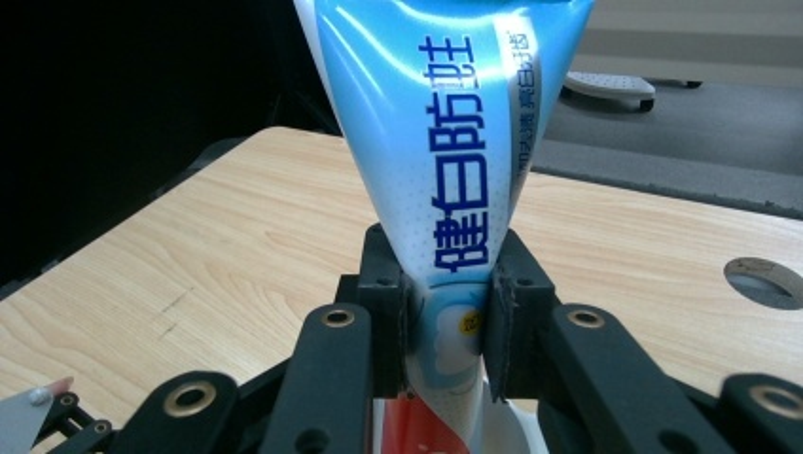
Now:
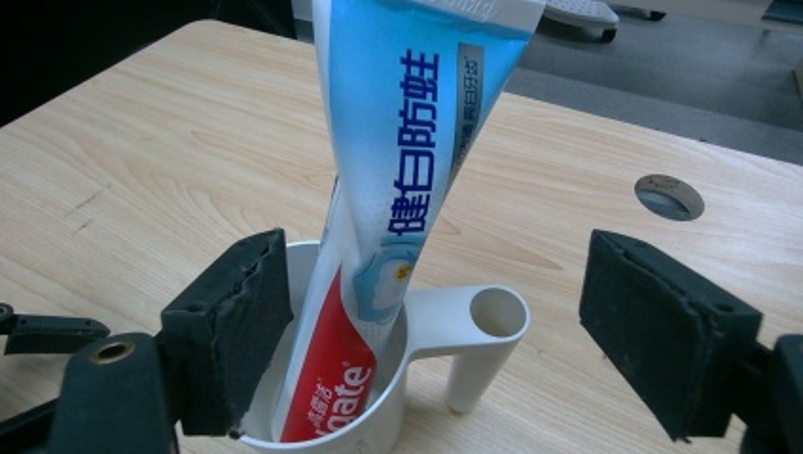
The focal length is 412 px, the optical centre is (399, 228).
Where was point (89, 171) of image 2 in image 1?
[174, 274]
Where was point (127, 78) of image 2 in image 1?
[207, 184]
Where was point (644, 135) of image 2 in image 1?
[721, 214]
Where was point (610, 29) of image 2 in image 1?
[648, 99]
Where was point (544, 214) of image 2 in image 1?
[627, 306]
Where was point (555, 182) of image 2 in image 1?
[633, 270]
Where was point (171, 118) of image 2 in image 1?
[246, 220]
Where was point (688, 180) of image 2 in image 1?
[785, 263]
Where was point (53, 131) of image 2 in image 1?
[144, 237]
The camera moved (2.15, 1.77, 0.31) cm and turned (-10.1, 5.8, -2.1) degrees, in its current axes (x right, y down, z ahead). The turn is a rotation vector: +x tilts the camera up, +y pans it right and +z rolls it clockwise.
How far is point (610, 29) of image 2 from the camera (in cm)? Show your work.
Match in image 1: (648, 99)
Lens distortion: small
With the camera's turn undone = (648, 99) rotated by (10.1, -5.8, 2.1) degrees = (615, 33)
Disparity in x = 615 - 610 = 5 px, too small to triangulate
Depth by eye ≈ 167.0 cm
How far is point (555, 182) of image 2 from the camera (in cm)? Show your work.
Match in image 1: (633, 270)
Lens distortion: small
With the camera's turn undone = (633, 270) rotated by (10.1, -5.8, 2.1) degrees = (580, 204)
Disparity in x = 580 - 555 = 25 px
Pixels from centre = 580 - 399 = 181 px
Depth = (focal length * move right - pixels from centre * move ahead) / disparity = (412 * 2.15 - 181 * 0.31) / 25 = (885.8 - 56.11) / 25 = 829.69 / 25 = 33.2 cm
